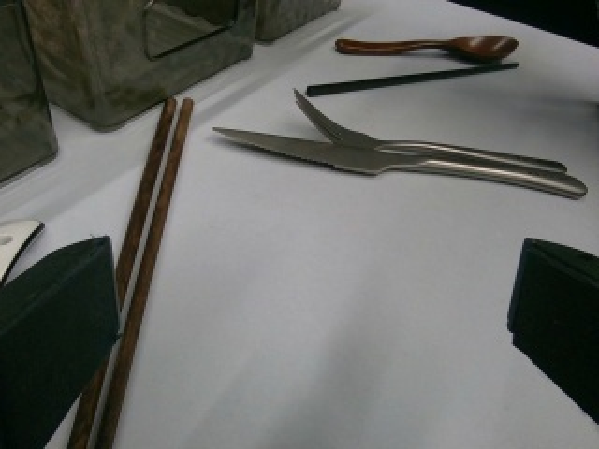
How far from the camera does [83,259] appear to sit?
0.07m

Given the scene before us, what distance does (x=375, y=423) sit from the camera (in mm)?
144

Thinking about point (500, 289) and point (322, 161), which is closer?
point (500, 289)

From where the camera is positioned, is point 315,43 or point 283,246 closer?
point 283,246

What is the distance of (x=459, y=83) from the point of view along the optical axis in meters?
0.35

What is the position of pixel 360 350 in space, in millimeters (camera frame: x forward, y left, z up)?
(162, -24, -50)

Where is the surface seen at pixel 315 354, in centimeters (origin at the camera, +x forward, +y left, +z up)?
(15.7, -0.6, -5.0)

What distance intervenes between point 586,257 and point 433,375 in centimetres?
10.1

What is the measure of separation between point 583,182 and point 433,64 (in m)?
0.16

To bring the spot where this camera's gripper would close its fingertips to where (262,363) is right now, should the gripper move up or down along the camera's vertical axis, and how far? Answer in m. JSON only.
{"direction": "down", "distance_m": 0.044}

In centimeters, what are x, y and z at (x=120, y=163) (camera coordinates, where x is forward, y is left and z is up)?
(20.7, 9.3, 3.2)

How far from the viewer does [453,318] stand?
0.18 m

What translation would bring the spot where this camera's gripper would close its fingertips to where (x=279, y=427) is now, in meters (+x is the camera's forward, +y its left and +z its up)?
(0.022, 0.010, -0.061)

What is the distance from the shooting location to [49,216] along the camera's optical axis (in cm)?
17.5

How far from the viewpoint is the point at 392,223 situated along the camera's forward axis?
0.21 metres

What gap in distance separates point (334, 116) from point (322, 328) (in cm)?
16.1

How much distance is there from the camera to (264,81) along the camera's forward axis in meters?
0.29

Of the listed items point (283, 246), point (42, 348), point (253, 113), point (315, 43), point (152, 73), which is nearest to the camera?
point (42, 348)

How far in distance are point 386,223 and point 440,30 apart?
1.030 feet

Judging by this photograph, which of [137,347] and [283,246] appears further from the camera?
[283,246]

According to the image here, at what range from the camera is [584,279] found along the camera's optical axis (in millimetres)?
68

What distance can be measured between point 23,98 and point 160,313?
112 millimetres

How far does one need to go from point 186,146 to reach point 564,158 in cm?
26.1

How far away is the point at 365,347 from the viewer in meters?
0.16

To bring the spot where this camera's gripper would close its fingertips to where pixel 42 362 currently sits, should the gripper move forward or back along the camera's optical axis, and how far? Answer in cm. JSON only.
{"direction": "back", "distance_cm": 5.3}

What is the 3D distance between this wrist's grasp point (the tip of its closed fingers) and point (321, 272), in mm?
72

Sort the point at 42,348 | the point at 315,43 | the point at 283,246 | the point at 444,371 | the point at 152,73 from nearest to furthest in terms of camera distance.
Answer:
the point at 42,348 < the point at 444,371 < the point at 283,246 < the point at 152,73 < the point at 315,43
